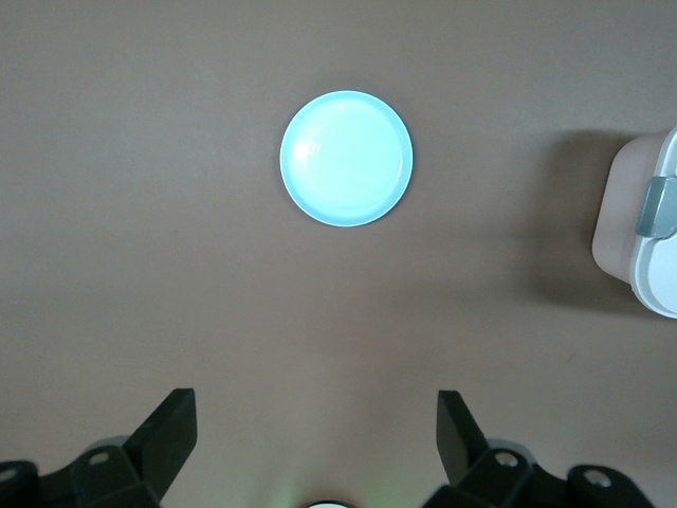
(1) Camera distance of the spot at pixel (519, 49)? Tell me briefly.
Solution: The spot at pixel (519, 49) sits about 55.0cm away.
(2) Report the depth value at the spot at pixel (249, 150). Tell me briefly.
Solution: The spot at pixel (249, 150) sits about 59.3cm away.
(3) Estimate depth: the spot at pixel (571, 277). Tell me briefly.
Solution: That's 60.6cm.
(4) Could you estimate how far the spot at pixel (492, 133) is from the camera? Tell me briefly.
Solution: Close to 57.2cm.
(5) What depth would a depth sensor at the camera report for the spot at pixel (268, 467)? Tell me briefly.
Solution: Estimated at 69.2cm.
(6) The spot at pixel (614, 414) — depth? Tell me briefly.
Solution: It's roughly 64.4cm from the lens.
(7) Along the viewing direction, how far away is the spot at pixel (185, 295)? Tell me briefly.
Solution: Around 64.0cm.
